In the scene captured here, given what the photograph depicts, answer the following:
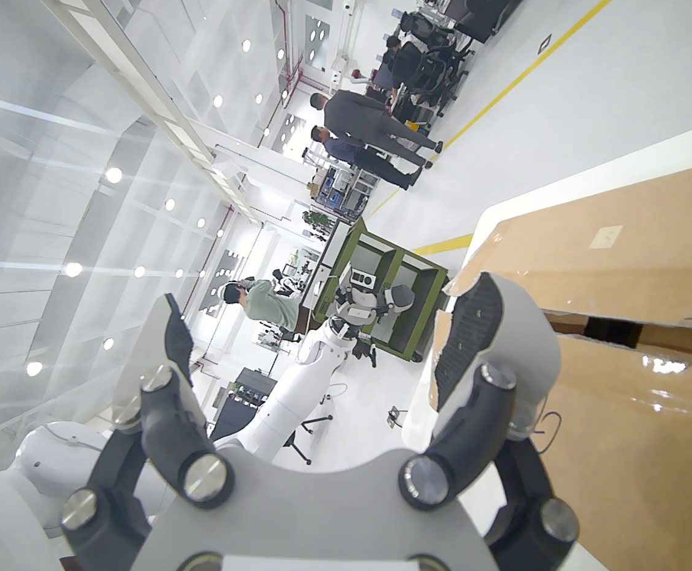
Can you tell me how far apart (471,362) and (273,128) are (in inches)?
290.12

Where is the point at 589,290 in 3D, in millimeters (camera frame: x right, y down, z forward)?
(161, 4, 193)

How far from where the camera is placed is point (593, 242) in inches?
8.38

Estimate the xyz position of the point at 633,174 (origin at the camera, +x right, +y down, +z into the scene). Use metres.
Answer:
(0.398, -0.153, 0.388)

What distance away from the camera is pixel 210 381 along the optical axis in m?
5.946

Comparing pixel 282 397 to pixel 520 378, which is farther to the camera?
pixel 282 397

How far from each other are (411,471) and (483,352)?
0.037 metres

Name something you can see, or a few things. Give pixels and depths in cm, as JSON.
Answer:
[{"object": "box", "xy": [632, 285], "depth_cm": 16.9}]

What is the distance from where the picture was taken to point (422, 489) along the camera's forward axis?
54 millimetres

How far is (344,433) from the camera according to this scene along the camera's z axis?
103.45 inches

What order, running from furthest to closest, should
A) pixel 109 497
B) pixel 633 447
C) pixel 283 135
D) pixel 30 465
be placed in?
1. pixel 283 135
2. pixel 30 465
3. pixel 633 447
4. pixel 109 497

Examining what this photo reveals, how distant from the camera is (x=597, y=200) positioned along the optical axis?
23.4cm

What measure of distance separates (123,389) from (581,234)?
299mm

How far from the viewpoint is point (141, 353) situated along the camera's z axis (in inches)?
3.32

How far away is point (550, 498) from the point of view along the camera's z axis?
0.064 metres

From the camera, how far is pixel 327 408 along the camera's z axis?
339.5cm

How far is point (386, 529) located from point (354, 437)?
104.63 inches

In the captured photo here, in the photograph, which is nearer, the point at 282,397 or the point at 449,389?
the point at 449,389
